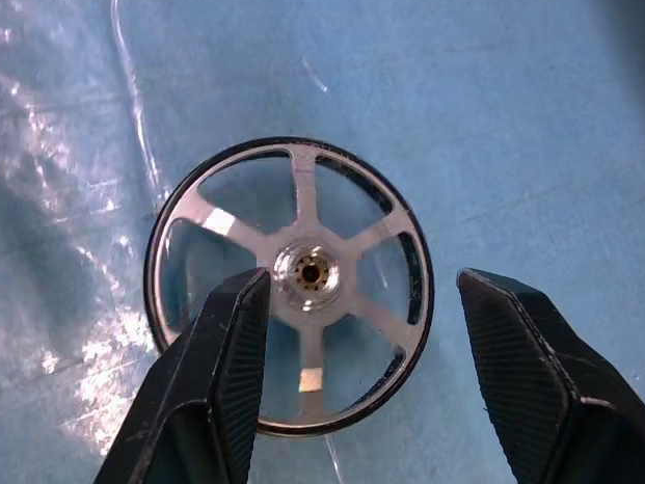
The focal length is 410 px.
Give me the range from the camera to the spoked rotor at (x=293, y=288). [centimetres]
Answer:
10.8 cm
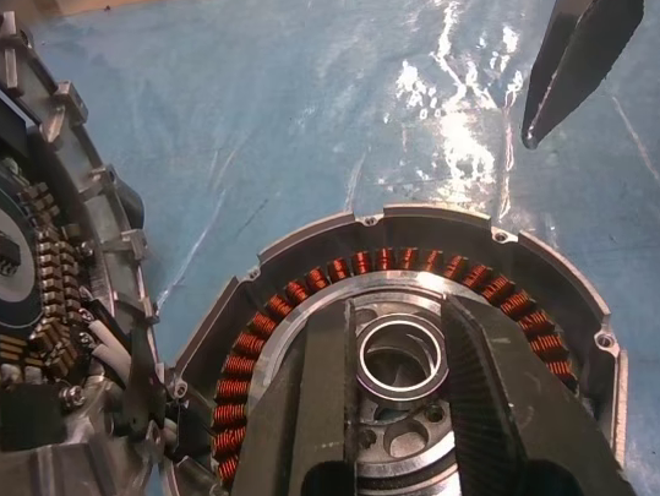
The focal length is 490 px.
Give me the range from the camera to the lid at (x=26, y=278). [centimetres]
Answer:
8.3 cm
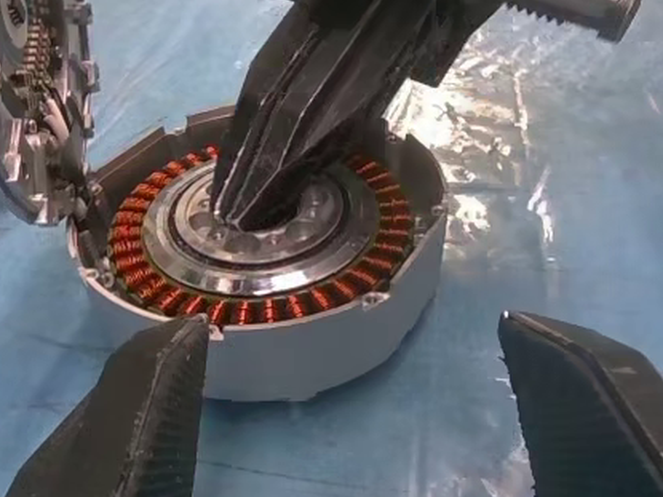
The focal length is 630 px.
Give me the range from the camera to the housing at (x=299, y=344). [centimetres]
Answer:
13.1 cm
